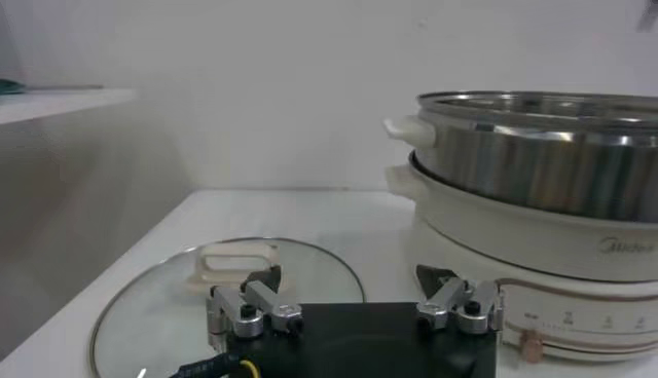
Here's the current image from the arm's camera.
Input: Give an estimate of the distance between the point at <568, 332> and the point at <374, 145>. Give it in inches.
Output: 18.8 inches
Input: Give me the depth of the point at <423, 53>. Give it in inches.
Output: 24.7 inches
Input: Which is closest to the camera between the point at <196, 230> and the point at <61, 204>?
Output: The point at <196, 230>
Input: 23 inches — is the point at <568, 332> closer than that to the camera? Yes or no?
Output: Yes
